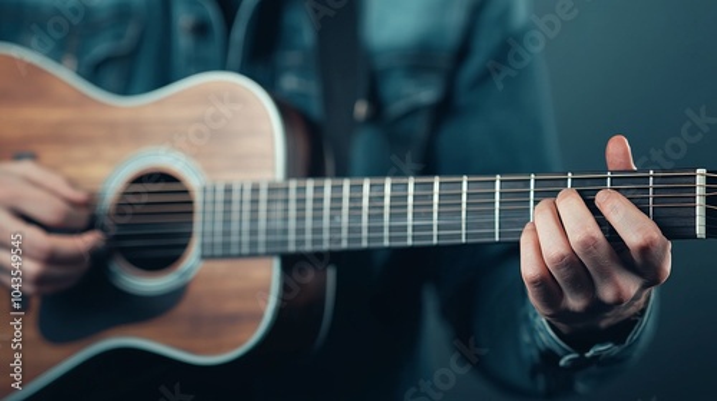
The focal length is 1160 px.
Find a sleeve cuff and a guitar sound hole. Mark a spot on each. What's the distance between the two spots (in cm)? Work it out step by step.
Sleeve cuff: pixel (595, 350), depth ≈ 103.2 cm
Guitar sound hole: pixel (152, 222), depth ≈ 113.5 cm
Difference across the image ≈ 42.9 cm
Depth difference = 113.5 - 103.2 = 10.3 cm
Distance = √(difference across the image² + depth difference²) = √(42.9² + 10.3²) = 44.1 cm
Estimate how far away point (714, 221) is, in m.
0.945
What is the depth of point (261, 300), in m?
1.100
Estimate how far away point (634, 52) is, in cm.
112.2
